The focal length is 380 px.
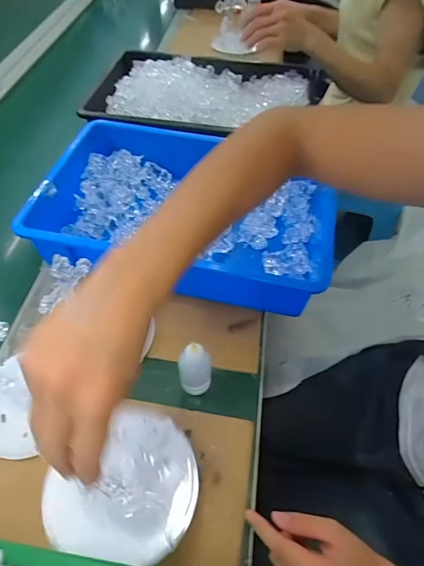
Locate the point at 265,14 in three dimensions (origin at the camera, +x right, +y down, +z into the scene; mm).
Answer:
(97, -480, 679)

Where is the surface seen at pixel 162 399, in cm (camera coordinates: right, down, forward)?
(-6.0, 14.1, 46.0)

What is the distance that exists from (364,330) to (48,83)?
142.9 centimetres

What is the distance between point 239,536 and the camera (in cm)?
37.0

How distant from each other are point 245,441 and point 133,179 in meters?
0.447

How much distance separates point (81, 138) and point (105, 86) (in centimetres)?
18.5

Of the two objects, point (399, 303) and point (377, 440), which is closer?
point (377, 440)

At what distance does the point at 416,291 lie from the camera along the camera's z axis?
1131mm

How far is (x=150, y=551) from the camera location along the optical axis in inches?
11.75

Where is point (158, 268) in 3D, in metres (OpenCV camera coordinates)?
(-0.035, -0.010, 0.249)

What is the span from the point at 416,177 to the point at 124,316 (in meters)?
0.236

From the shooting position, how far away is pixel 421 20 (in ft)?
2.402

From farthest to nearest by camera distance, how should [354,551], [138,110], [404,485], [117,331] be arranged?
[138,110], [404,485], [354,551], [117,331]

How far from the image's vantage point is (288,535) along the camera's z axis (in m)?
0.325

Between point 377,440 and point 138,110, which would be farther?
point 138,110

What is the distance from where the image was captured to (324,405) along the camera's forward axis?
587 millimetres

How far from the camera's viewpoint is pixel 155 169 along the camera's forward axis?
0.657 m

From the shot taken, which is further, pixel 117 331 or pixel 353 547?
pixel 353 547

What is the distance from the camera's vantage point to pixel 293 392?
60.6 cm

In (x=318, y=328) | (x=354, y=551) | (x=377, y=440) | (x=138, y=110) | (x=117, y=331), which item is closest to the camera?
(x=117, y=331)

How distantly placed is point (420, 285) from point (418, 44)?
0.632m

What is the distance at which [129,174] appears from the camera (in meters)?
0.642

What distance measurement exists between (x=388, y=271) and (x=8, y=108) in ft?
4.256
